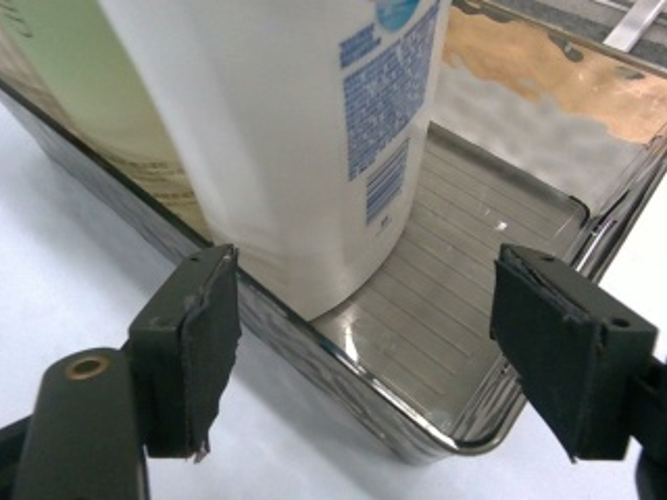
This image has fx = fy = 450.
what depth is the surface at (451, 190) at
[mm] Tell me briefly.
Roughly 229 millimetres from the viewpoint.
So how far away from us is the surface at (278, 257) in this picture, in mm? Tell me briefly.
It's roughly 142 millimetres from the lens.
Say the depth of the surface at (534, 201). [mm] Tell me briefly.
I'd say 224 millimetres.
